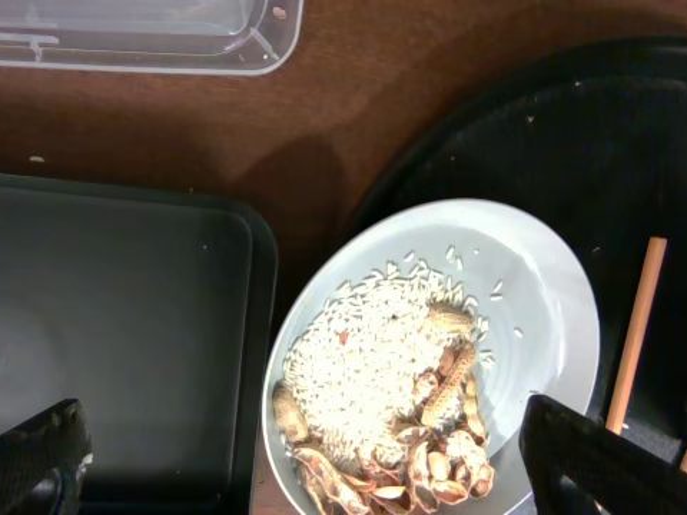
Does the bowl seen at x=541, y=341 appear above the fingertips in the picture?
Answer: Yes.
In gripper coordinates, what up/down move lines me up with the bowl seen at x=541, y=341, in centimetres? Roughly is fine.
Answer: You'd move 8 cm down.
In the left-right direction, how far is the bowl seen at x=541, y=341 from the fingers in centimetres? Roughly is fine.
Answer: About 13 cm right.
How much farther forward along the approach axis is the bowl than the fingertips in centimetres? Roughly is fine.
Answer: The bowl is 14 cm ahead.
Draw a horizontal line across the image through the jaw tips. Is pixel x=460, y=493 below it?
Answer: Yes.
